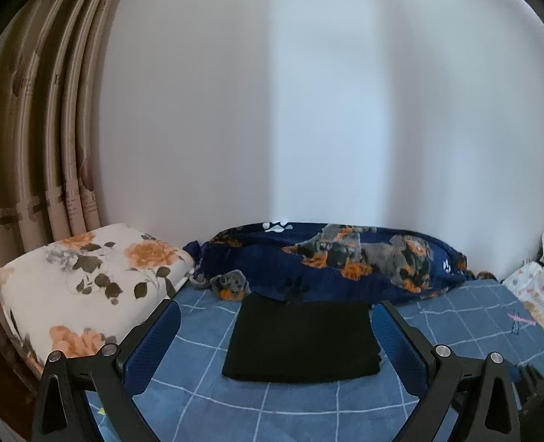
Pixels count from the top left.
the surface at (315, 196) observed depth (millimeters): 663
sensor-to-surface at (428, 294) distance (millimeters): 504
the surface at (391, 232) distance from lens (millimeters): 617
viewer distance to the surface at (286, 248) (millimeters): 600
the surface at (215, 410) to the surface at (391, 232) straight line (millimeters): 639
